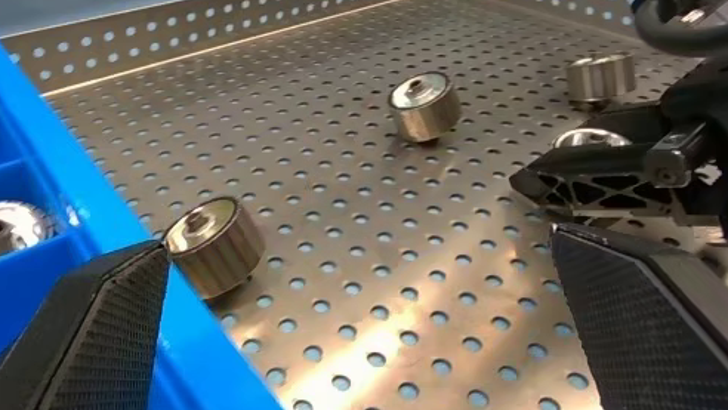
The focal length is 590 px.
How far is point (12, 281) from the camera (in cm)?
17.9
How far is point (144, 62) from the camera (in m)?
0.410
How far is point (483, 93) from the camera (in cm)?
36.2
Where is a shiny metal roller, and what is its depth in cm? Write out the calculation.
Location: (423, 101)
Edge pixels: (394, 119), (457, 95)
Apparent size = sqrt((457 - 394)**2 + (119 - 95)**2) = 67 px
Real size ~ 3.5 cm
Depth = focal length * real size / apparent size = 590 * 3.5 / 67 = 30.8 cm
